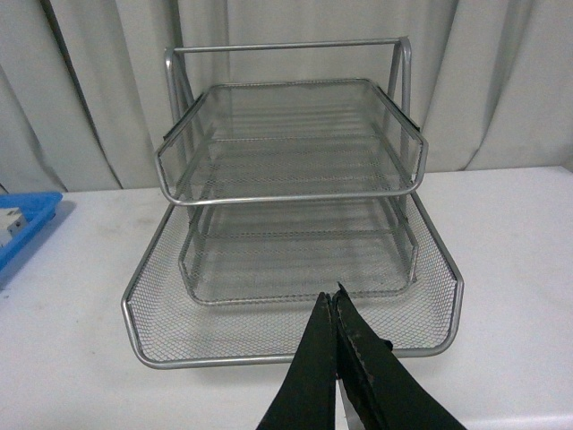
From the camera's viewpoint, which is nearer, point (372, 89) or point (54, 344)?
point (54, 344)

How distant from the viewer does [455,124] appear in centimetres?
62.8

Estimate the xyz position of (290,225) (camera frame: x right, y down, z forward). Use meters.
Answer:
(0.006, 0.009, 0.569)

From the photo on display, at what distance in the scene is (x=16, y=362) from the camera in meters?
0.38

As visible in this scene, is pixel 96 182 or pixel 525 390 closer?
pixel 525 390

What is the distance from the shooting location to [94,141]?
63.0 cm

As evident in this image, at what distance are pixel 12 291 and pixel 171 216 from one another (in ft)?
0.88

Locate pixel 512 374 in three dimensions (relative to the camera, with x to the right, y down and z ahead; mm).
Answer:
(221, 151, 345)

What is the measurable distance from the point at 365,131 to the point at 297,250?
0.869 feet

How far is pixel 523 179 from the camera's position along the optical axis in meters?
0.66

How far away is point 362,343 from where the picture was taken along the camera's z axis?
76 millimetres

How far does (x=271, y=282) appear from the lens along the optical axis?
0.46 m

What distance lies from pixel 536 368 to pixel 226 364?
1.007 ft

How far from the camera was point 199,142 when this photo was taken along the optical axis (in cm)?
50.2

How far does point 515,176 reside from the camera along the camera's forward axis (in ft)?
2.19

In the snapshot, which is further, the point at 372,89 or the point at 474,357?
the point at 372,89

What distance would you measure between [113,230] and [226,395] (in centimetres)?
36.4

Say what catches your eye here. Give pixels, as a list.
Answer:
- rack (286, 193)
